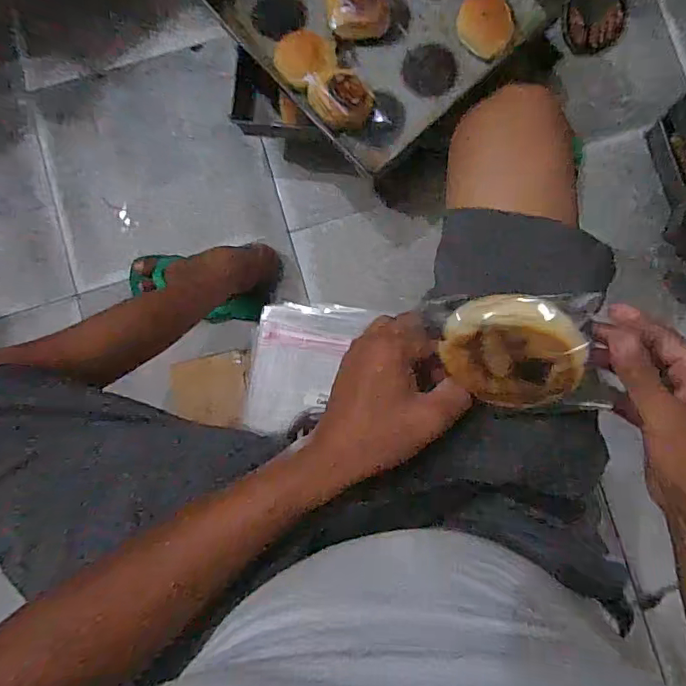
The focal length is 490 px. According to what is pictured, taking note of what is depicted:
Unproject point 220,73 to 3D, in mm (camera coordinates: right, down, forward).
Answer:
(-237, -532, 950)

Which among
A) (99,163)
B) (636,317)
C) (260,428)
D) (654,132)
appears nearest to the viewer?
(636,317)

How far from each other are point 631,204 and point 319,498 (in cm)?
84.5

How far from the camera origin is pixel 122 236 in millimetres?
967

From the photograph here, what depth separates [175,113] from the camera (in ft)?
3.095

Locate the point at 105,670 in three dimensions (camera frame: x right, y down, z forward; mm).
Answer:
(-125, 174, 302)

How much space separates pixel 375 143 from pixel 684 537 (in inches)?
25.04

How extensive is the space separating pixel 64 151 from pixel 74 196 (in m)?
0.087

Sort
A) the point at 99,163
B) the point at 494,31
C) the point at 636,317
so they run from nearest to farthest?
the point at 636,317 < the point at 494,31 < the point at 99,163

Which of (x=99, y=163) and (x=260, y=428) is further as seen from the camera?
(x=99, y=163)

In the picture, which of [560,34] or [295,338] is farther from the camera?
[560,34]

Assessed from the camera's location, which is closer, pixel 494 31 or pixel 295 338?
pixel 295 338

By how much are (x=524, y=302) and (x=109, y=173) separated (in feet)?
2.964

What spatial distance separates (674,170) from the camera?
2.578 feet

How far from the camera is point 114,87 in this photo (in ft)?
3.113

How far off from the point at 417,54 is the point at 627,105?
1.355 feet

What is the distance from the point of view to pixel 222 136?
92.8 centimetres

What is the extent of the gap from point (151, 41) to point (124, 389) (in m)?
0.690

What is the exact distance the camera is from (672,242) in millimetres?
819

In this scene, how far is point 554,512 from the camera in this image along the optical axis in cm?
36.1

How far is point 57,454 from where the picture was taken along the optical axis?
0.518 metres

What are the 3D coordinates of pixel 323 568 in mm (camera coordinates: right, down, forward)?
(-10, 136, 320)

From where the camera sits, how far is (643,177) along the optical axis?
0.831 m
